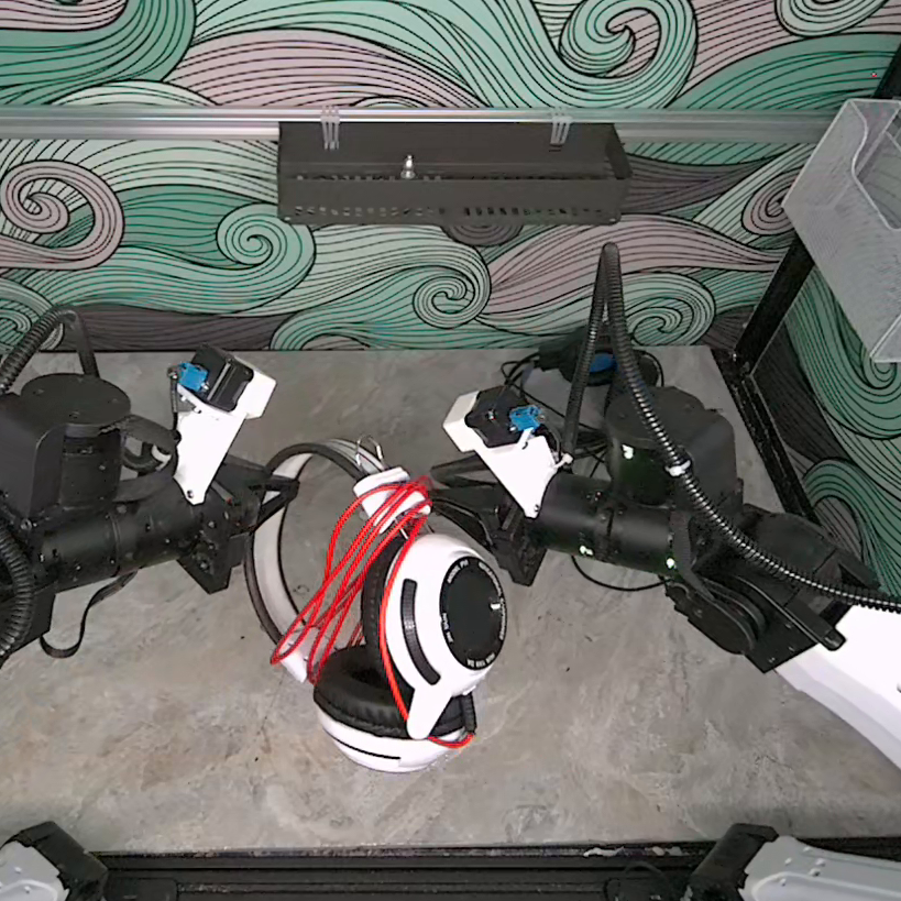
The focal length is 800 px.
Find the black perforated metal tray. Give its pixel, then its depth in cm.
(533, 173), 99.1 cm
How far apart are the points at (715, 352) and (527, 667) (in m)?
0.652
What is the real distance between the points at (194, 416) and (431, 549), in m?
0.165
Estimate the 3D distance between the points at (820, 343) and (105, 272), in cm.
102.4
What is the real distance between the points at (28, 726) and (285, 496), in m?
0.507
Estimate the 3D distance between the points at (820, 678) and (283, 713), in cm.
57.5
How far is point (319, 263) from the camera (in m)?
1.178
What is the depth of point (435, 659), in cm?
45.9
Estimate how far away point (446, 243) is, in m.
1.155
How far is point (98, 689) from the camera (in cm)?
90.2
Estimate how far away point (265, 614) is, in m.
0.579
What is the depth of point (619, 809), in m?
0.823
